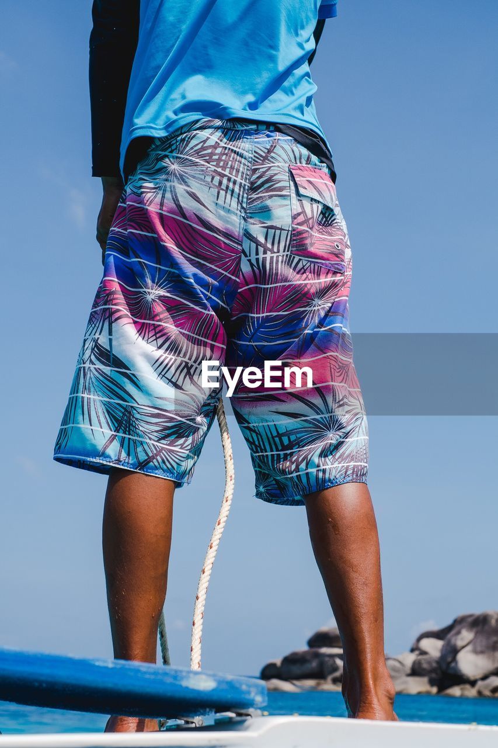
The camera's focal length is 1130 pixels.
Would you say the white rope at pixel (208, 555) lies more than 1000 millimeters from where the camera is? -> Yes
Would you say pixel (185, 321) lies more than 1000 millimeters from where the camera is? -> Yes
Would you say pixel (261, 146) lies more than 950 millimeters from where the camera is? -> Yes
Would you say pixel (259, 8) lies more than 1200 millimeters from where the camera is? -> Yes
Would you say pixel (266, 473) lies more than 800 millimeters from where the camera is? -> Yes
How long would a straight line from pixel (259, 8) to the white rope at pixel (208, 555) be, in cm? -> 94.6
